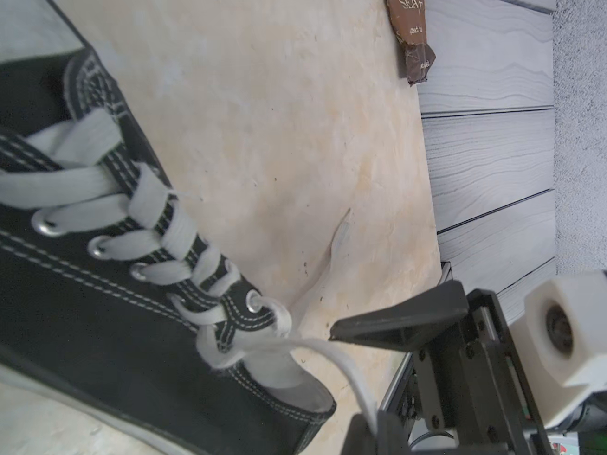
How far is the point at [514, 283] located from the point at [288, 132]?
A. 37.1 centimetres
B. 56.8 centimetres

B

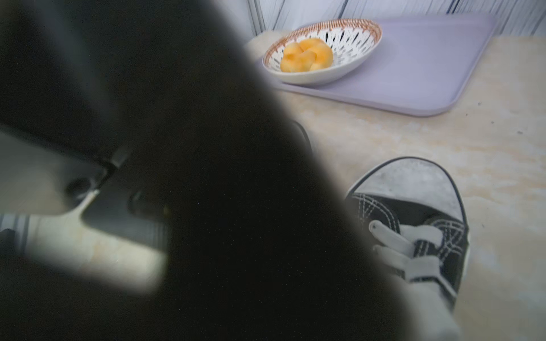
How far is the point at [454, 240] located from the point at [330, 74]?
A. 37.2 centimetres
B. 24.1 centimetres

B

